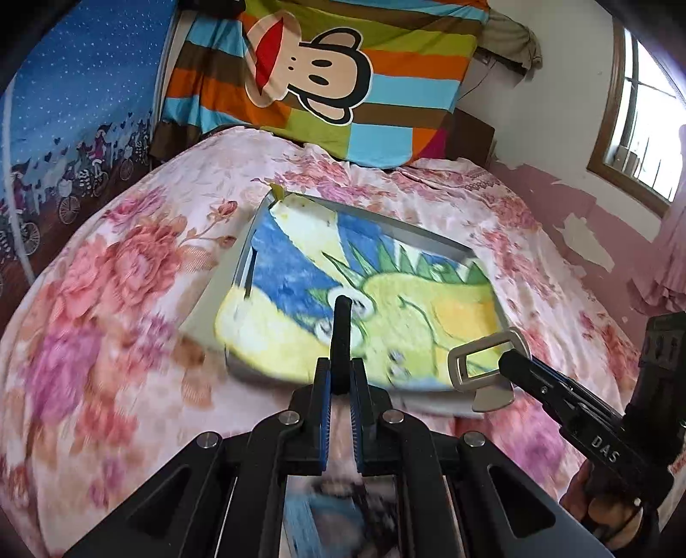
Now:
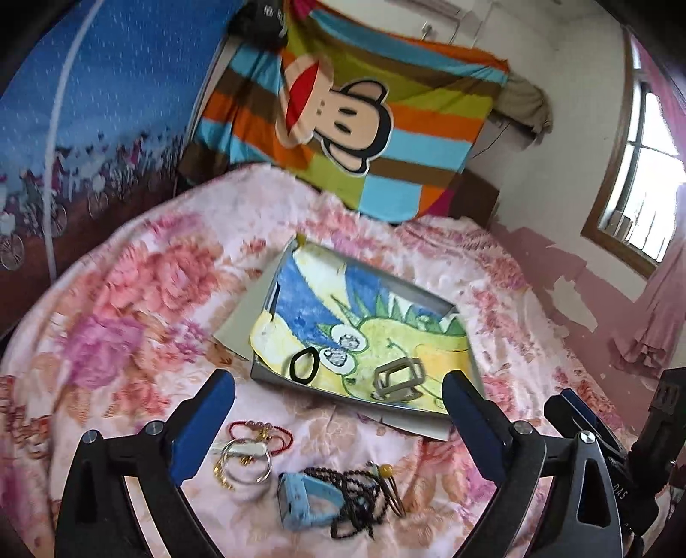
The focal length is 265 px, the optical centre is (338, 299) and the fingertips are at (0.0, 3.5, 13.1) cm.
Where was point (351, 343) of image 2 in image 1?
[354, 308]
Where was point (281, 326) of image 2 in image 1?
[261, 300]
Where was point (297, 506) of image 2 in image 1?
[304, 546]
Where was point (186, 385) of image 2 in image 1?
[150, 401]
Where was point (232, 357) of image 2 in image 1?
[204, 353]
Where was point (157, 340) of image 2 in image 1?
[117, 347]
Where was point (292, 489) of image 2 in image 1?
[295, 521]
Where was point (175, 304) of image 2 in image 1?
[136, 297]
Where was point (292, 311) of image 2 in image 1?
[274, 279]
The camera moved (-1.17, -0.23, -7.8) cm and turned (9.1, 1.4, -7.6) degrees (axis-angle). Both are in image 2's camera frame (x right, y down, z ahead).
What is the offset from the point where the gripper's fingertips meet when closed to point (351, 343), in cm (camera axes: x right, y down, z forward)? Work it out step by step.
Match in image 1: (354, 308)
Lens distortion: small
Without the rotation = (354, 308) rotated by (-9.1, -1.4, 7.6) degrees = (344, 352)
Shift in y = 352 − 343 = 9 px, too small to triangulate
Depth by eye ≈ 36.6 cm
Right of the camera = (x − centre x) × depth / focal length = (351 − 338) × 36.6 / 265 = 1.8 cm
Down from the camera = (y − centre y) × depth / focal length = (343 − 299) × 36.6 / 265 = 6.1 cm
From the fingertips = (right, down, depth) − fingertips = (1.8, 6.1, 36.6) − (0.0, 3.5, 13.1) = (1.8, 2.6, 23.5) cm
Between the fingers? no
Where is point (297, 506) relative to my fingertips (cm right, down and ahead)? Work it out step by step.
Match in image 1: (304, 546)
Lens distortion: too large to triangulate
Depth by eye ≈ 16.1 cm
Right of the camera ≈ -3.3 cm
Down from the camera ≈ 16.5 cm
From the fingertips = (right, down, depth) − fingertips = (-3.3, 16.5, 16.1) − (0.0, 3.5, 13.1) = (-3.3, 13.0, 3.0) cm
Between the fingers? no
